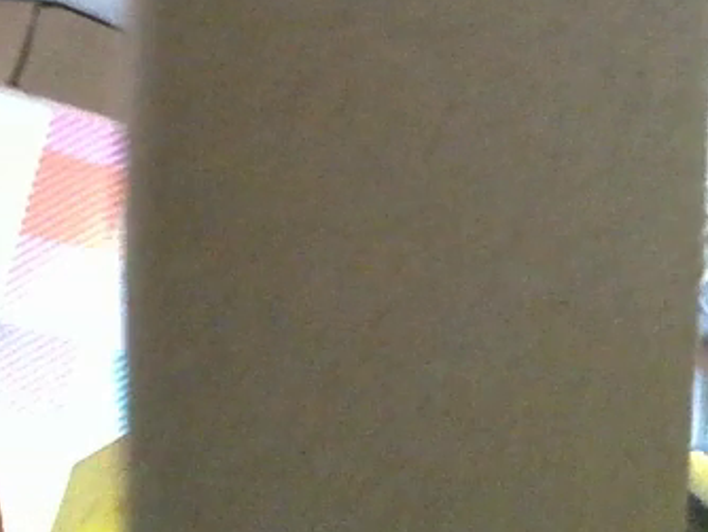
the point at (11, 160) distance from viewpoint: 0.784 m
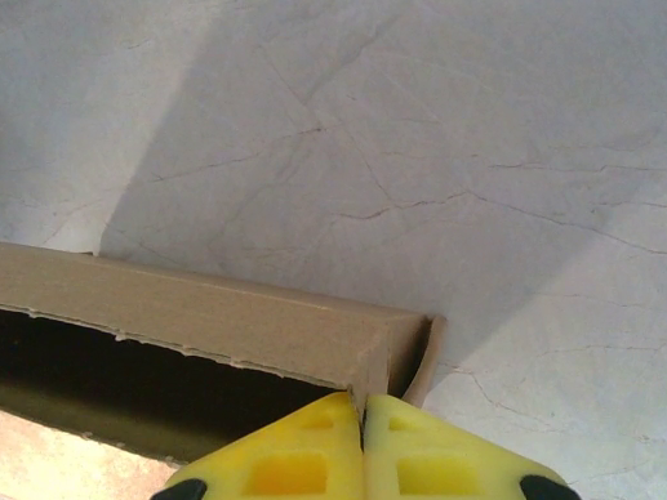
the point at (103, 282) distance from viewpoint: 0.124 m
